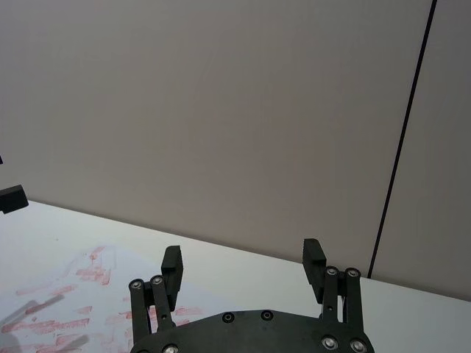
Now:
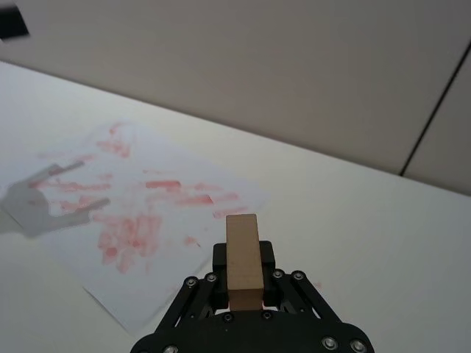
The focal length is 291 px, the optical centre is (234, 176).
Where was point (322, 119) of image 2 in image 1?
[289, 231]
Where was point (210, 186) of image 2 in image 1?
[189, 309]
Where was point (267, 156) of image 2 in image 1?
[243, 270]
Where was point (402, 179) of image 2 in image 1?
[369, 281]
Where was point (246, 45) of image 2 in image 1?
[215, 173]
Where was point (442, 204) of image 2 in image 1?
[409, 304]
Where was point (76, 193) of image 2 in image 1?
[53, 333]
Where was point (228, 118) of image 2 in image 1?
[204, 233]
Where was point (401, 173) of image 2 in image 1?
[368, 276]
